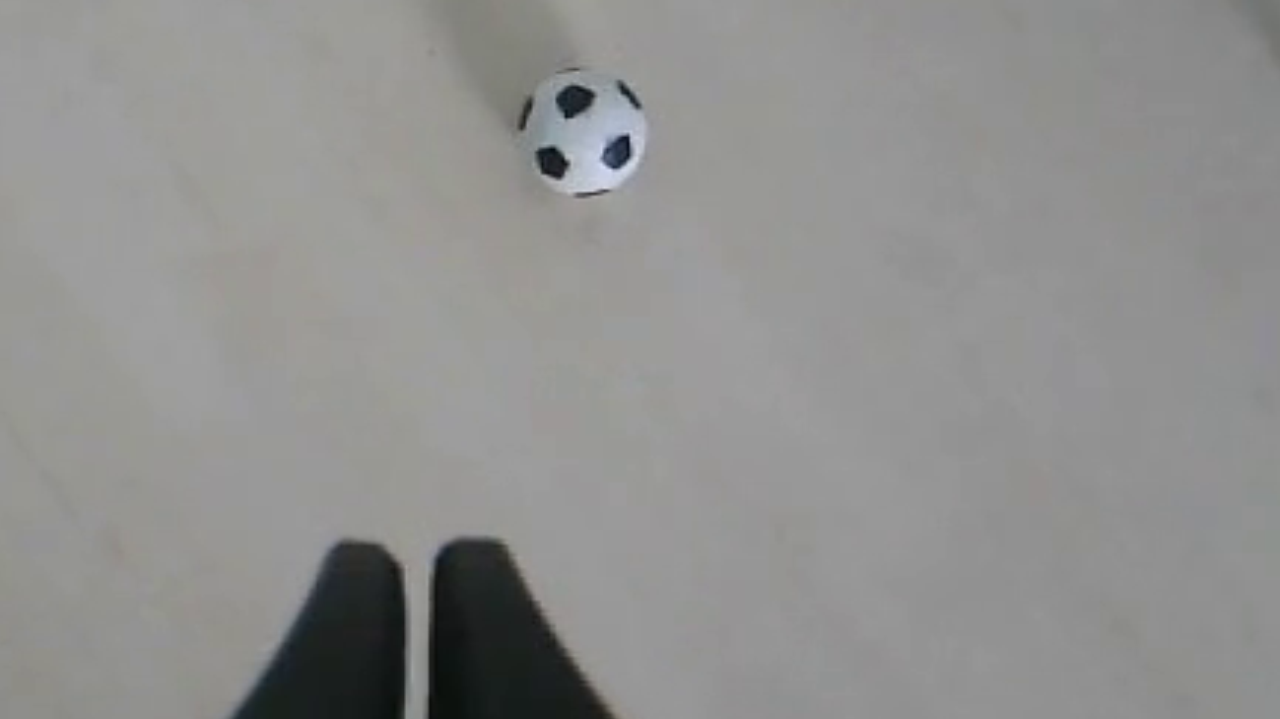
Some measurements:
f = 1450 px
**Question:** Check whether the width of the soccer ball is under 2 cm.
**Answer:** no

